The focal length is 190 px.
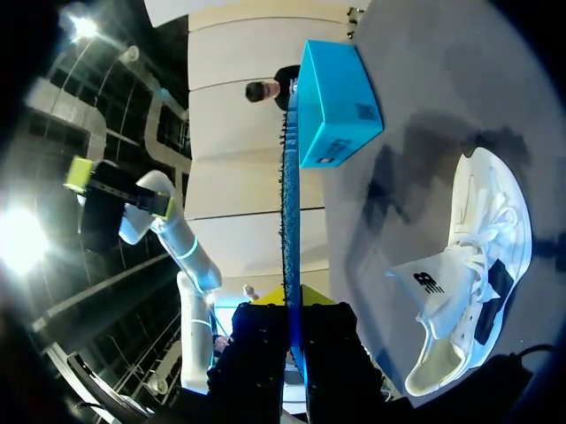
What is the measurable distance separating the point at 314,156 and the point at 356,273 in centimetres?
40.7

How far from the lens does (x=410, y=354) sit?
261 millimetres

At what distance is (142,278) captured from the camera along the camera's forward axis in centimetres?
379.0

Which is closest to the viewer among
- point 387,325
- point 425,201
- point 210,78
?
point 425,201

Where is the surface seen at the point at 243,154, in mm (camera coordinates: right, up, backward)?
(-522, 645, -1765)

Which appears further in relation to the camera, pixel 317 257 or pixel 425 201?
pixel 317 257

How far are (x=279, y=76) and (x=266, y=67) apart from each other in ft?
1.39

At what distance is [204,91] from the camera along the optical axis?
4.764 ft

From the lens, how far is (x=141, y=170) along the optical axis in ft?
12.27

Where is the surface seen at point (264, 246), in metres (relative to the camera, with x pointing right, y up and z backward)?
(-0.295, -0.287, -1.789)

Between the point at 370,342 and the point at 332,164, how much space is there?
0.63 m

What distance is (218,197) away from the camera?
162.5 centimetres

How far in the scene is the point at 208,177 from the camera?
167.2 cm

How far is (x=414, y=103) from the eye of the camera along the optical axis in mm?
232

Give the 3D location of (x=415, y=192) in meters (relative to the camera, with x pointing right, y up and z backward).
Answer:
(0.218, 0.046, -0.286)

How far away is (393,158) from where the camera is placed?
1.112 feet

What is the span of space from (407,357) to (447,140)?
435mm

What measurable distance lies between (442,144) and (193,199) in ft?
6.05

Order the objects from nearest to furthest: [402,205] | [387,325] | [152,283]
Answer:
1. [402,205]
2. [387,325]
3. [152,283]

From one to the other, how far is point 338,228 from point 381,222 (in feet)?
1.11

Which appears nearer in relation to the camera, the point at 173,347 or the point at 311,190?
the point at 311,190

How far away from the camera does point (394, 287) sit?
1.189ft
